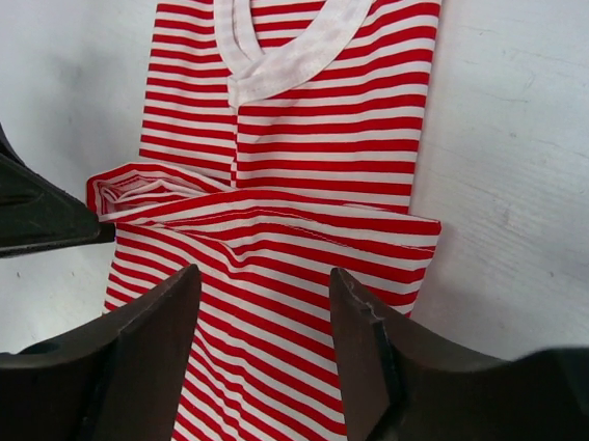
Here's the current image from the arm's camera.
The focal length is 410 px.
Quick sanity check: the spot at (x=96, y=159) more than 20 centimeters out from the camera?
Yep.
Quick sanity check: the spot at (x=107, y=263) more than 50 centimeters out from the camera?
Nope.
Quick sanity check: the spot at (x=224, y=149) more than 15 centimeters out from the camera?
Yep.
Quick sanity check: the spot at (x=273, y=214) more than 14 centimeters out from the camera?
Yep.
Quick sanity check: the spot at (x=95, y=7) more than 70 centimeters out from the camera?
Nope.
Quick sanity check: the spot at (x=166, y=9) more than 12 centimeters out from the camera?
Yep.
